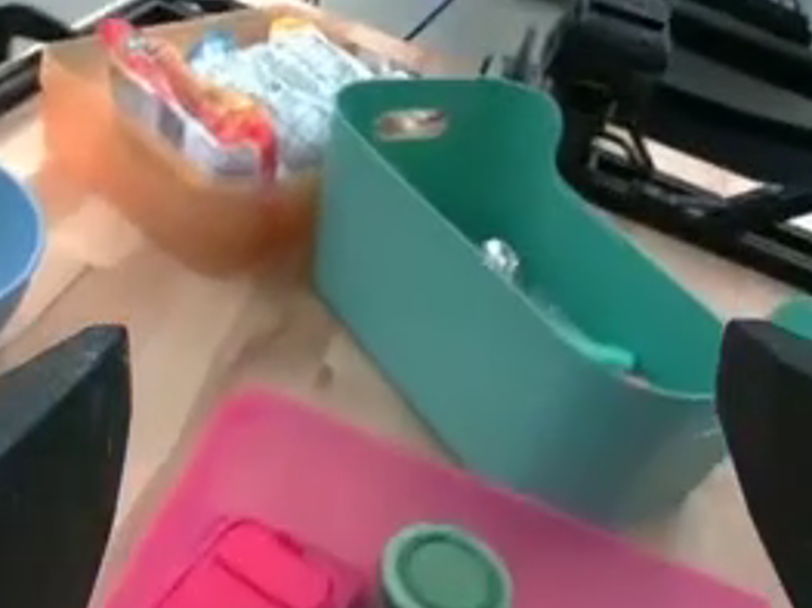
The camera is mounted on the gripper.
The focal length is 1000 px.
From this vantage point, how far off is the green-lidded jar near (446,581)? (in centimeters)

31.8 cm

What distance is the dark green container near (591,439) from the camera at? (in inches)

17.7 in

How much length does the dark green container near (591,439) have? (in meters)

0.289 m

